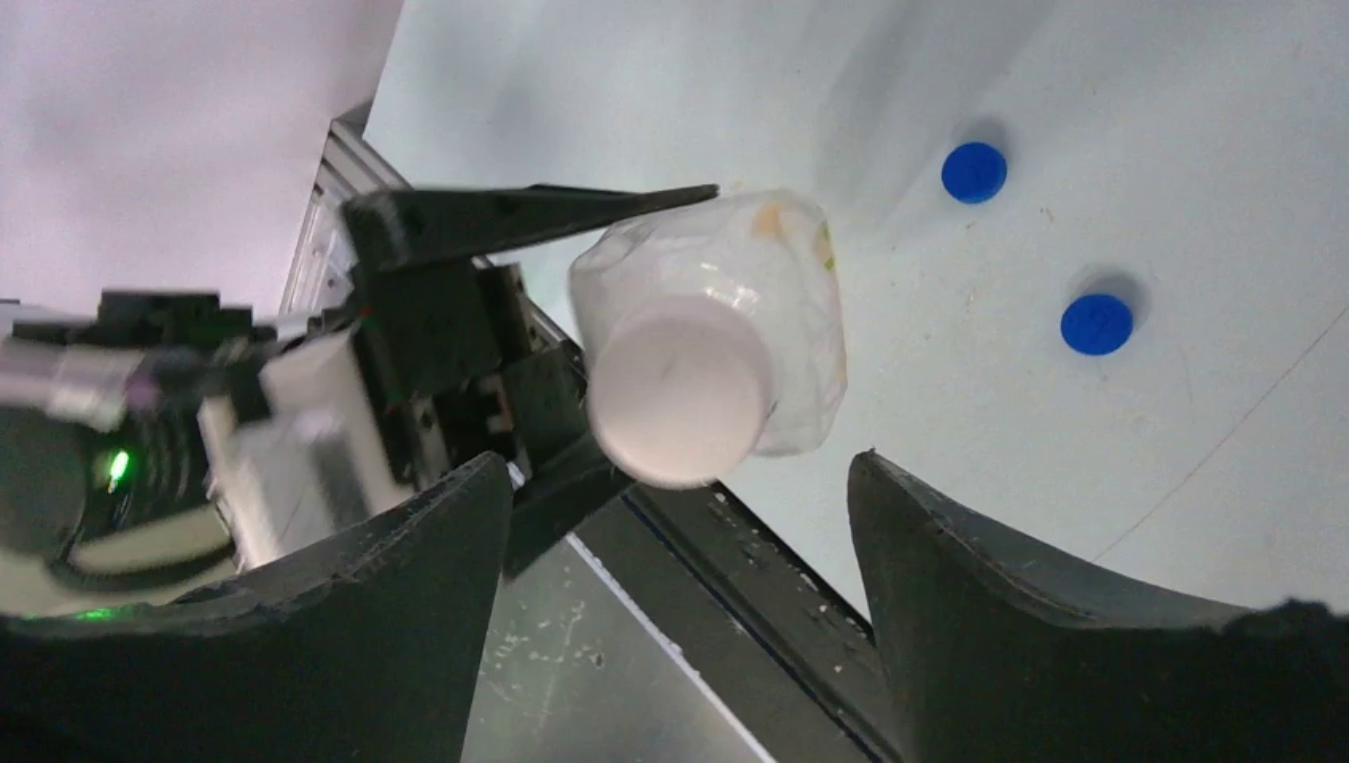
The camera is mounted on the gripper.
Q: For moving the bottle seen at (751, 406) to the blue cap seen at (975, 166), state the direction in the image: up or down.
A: Up
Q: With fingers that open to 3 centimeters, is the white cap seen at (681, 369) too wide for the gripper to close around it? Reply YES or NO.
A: YES
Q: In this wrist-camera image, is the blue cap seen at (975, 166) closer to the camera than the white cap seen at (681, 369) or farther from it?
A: Farther
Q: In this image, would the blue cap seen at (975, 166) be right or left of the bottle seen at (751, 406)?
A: Right
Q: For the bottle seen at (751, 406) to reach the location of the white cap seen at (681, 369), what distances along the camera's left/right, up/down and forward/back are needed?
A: Left: 1.5 centimeters / up: 0.8 centimeters / forward: 0.0 centimeters
